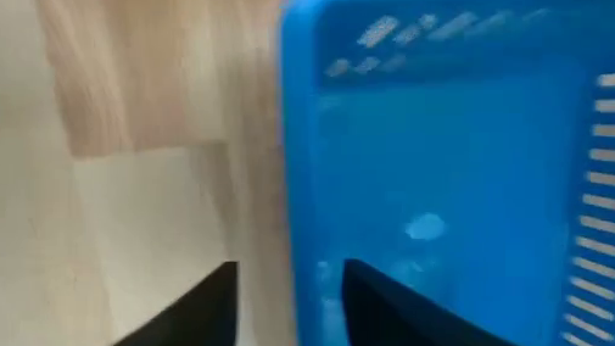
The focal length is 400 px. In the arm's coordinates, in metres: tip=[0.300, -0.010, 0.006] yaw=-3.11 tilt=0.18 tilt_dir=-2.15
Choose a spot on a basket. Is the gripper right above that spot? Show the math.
Basket: at (462, 93)
Spot straight below the gripper: (277, 255)
Gap right in the image ~ 0.055 m
Gap up in the image ~ 0.051 m
Image right, in the arm's axes = (cos(yaw), sin(yaw)) = (cos(-3.11), sin(-3.11)) = (-1.000, -0.032)
Image up, in the arm's axes = (-sin(yaw), cos(yaw)) = (0.032, -1.000)
Move = gap right * image right + gap up * image up = 0.055 * (-1.000, -0.032) + 0.051 * (0.032, -1.000) = (-0.053, -0.053) m
Target = tip + move = (0.300, -0.010) + (-0.053, -0.053) = (0.247, -0.063) m
Distance to move = sqrt((-0.053)**2 + (-0.053)**2) = 0.075 m
Lined up (within 0.02 m)? 0.075 >= 0.02, so no
